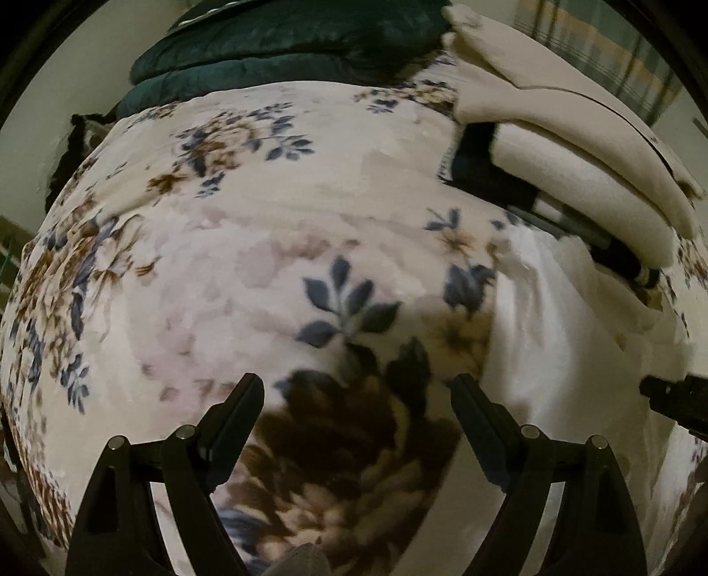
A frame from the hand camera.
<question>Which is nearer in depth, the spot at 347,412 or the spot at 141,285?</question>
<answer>the spot at 347,412</answer>
